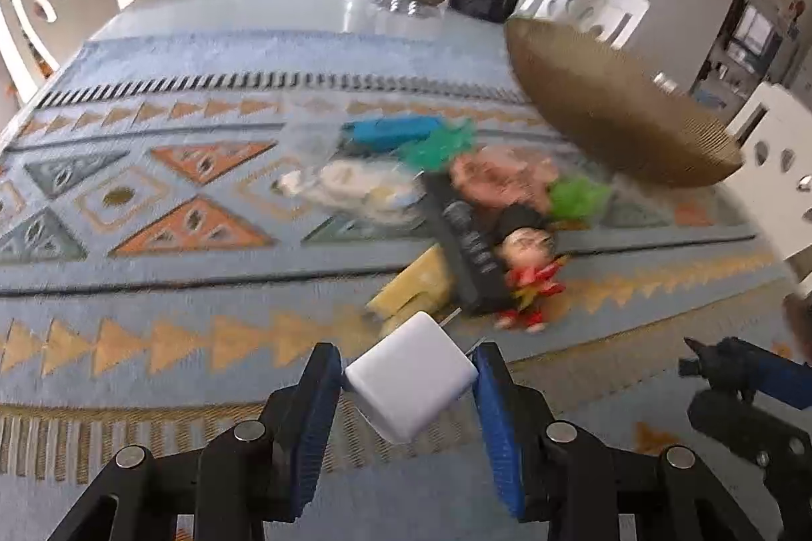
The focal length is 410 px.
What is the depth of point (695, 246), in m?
0.28
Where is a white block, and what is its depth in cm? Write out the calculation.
Pixel: (416, 370)
Opposite edges: (364, 416), (451, 339)
Apparent span = sqrt((451 - 364)^2 + (416 - 339)^2) = 116 px
Real span: about 3.2 cm
Depth = focal length * real span / apparent span = 410 * 3.2 / 116 = 11.3 cm
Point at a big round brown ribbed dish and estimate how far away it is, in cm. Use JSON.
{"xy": [594, 93], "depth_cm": 24.0}
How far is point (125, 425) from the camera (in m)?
0.12
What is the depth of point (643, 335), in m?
0.20
